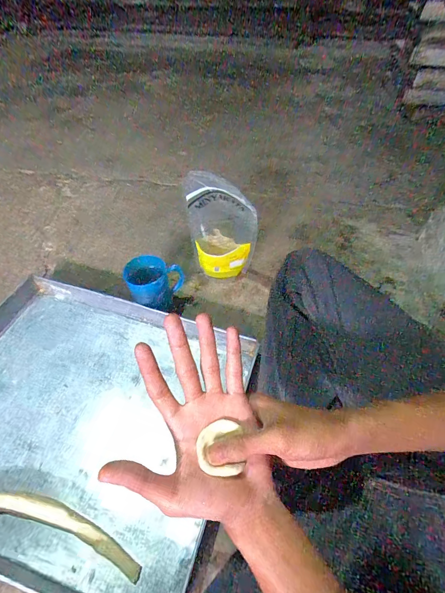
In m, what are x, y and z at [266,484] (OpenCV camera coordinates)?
(0.039, 0.168, 0.274)

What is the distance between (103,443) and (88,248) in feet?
1.558

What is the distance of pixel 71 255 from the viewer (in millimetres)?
752

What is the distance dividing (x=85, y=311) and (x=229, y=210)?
14.42 inches

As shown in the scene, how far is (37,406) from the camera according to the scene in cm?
53.3

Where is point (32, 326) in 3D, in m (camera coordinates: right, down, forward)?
(-0.386, 0.061, 0.621)

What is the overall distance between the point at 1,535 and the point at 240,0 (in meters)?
0.666

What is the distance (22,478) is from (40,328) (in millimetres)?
272

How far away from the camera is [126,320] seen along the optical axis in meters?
0.636

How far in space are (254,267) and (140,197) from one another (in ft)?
1.330

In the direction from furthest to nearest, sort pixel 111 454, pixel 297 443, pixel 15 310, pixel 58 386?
pixel 15 310, pixel 58 386, pixel 111 454, pixel 297 443

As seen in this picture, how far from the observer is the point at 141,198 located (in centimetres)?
87.9

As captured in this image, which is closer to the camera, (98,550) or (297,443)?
(297,443)

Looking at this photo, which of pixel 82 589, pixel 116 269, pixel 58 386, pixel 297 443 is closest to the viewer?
pixel 297 443

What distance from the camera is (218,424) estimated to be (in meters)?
0.274

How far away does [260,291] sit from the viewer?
27.31 inches

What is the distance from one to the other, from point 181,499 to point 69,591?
30.9 centimetres

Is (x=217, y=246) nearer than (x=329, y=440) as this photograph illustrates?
No

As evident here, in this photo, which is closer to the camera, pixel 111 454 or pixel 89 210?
pixel 111 454

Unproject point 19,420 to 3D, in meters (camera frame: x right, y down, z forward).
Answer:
(-0.343, 0.209, 0.517)

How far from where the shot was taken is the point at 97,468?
48.2 centimetres

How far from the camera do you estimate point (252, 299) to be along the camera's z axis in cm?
68.0

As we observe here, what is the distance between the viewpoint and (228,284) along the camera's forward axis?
70.7cm
